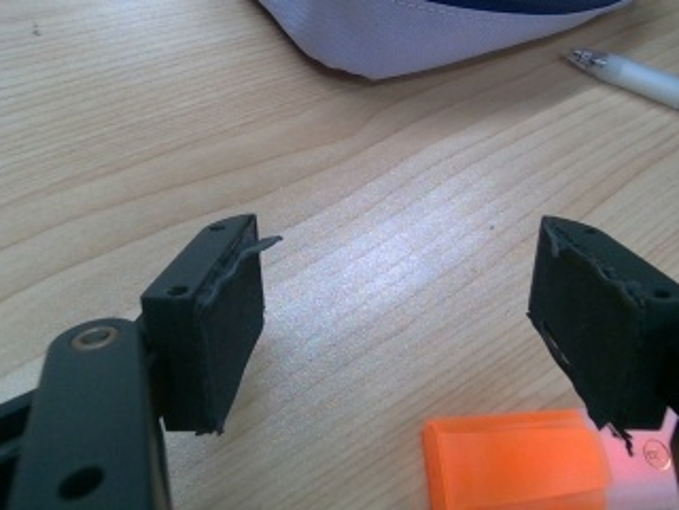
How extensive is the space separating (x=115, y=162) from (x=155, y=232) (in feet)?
0.093

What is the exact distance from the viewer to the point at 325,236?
0.467ft

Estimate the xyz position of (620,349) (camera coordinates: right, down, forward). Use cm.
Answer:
(4.7, 1.6, 7.3)

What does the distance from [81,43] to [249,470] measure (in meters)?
0.153

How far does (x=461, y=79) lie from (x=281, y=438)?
5.98 inches

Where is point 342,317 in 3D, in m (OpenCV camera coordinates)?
(0.001, 0.018, 0.131)

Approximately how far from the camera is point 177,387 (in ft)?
0.250

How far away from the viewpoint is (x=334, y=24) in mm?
154

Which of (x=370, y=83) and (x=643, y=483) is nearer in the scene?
(x=643, y=483)

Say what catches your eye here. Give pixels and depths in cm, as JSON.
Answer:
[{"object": "light wooden table", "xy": [79, 128], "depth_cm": 14.9}]

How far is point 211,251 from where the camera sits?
0.087 m

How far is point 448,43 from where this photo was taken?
0.161 m

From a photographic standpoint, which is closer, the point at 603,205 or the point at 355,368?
the point at 355,368

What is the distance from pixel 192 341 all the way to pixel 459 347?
0.082 metres

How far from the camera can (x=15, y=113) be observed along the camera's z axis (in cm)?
14.8

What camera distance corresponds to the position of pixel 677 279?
153 mm

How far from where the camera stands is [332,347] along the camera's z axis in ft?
0.414

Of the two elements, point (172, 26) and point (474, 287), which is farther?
point (172, 26)
